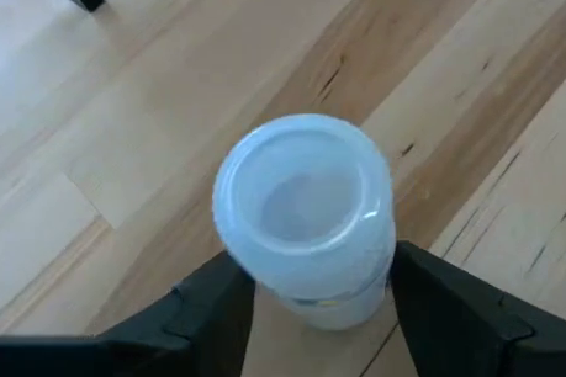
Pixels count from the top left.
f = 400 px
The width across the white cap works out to 0.036 m.
